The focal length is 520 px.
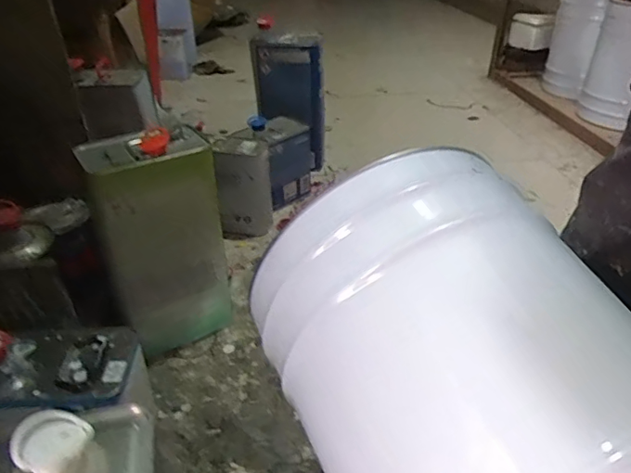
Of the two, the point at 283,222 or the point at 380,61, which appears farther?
the point at 380,61

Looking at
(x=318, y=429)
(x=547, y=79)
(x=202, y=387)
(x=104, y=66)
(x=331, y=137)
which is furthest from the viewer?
(x=547, y=79)

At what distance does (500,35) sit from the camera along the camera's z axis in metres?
1.76

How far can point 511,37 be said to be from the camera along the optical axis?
1.79 m

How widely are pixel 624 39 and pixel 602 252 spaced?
1.21 metres

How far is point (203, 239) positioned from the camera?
76.3cm

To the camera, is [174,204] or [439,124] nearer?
[174,204]

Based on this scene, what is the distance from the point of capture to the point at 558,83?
63.68 inches

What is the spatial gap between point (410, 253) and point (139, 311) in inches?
21.43

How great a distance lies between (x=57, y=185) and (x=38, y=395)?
1.263 ft

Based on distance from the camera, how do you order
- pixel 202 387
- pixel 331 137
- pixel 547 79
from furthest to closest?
1. pixel 547 79
2. pixel 331 137
3. pixel 202 387

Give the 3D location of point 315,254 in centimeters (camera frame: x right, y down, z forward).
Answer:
(0.0, 1.3, 38.4)

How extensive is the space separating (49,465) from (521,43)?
1.87m

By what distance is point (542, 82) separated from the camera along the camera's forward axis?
1662 mm

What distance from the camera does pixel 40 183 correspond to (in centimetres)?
81.0

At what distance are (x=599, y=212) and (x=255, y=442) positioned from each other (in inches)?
19.68

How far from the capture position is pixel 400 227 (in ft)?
1.19

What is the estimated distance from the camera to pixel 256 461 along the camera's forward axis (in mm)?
664

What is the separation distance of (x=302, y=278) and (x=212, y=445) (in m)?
0.41

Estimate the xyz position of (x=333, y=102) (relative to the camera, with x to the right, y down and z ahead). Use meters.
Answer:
(0.056, -0.416, 1.618)

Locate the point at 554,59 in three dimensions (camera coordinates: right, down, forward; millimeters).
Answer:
(752, -556, 1639)

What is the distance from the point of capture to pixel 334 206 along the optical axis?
394mm

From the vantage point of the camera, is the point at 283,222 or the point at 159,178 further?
the point at 283,222
